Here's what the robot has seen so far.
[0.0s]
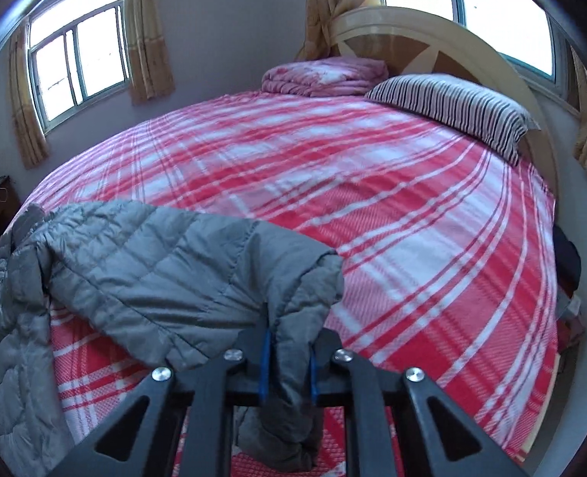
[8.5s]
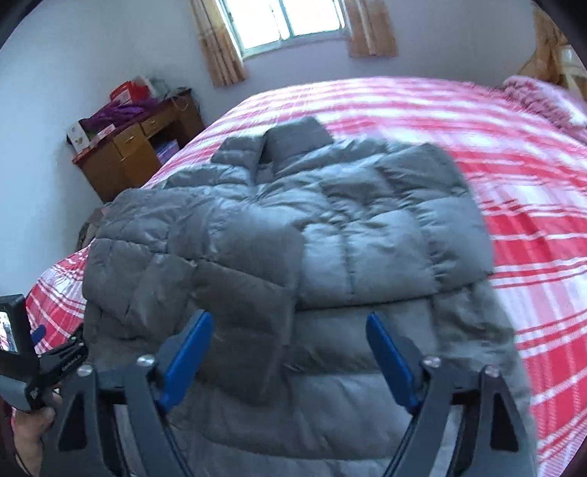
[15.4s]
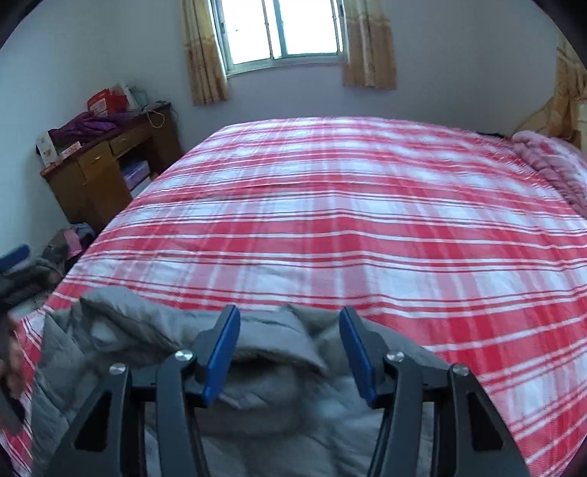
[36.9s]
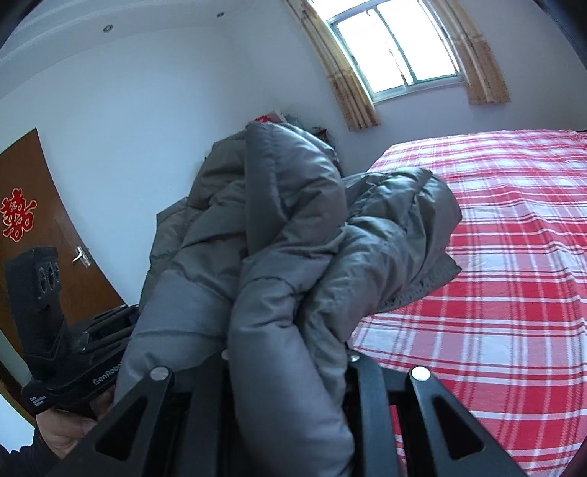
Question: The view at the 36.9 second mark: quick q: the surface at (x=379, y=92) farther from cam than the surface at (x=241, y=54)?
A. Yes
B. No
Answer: B

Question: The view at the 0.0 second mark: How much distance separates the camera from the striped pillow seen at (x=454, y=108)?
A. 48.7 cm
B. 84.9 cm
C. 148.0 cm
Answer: A

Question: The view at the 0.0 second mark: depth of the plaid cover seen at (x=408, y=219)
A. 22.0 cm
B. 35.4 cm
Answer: A

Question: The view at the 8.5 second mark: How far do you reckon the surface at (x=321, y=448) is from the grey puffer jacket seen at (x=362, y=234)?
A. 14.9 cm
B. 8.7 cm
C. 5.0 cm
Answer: A

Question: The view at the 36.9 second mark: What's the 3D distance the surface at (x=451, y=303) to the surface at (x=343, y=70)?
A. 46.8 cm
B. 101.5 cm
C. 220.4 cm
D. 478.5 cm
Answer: C

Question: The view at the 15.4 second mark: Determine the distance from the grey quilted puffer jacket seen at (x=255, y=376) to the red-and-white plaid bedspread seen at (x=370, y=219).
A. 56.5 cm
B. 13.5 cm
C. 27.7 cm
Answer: C

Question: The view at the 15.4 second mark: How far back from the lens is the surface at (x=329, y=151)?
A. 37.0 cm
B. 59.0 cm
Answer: B

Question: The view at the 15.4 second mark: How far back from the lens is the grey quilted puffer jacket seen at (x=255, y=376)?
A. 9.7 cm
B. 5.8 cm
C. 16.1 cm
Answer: C

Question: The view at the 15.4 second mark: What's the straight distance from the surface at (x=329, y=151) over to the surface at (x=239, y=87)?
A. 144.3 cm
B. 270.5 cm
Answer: A

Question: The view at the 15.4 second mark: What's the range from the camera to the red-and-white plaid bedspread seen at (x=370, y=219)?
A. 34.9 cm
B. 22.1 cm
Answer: A

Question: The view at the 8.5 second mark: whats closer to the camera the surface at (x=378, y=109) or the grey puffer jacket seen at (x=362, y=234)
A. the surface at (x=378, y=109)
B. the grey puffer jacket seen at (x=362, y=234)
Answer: B

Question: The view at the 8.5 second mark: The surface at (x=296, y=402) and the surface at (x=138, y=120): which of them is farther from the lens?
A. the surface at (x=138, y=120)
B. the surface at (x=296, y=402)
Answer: A

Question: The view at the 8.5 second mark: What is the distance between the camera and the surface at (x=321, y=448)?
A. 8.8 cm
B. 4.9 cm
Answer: A

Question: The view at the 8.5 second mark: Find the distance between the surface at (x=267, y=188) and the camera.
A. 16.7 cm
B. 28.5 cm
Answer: B

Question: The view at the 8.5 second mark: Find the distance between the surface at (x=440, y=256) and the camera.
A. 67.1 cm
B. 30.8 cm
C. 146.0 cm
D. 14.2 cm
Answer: D

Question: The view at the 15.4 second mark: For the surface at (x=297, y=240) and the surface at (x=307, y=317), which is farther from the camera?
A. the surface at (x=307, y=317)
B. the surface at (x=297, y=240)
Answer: B

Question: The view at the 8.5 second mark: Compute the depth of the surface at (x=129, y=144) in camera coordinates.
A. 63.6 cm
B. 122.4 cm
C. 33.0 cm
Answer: B

